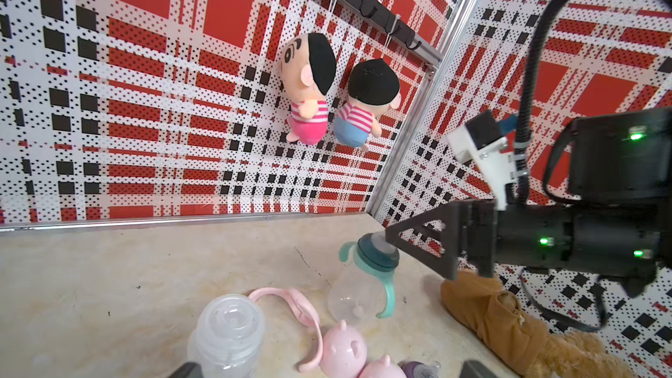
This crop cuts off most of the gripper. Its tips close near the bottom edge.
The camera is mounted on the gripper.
Question: Please say if the teal-collared bottle located at <361, 285> is on the left or right of the tool.
(A) left (B) right
Answer: (B) right

Question: In gripper-forward terms, how far away is the teal-collared bottle located at <361, 285> from the tips?
(A) 59.0 cm (B) 26.9 cm
Answer: (B) 26.9 cm

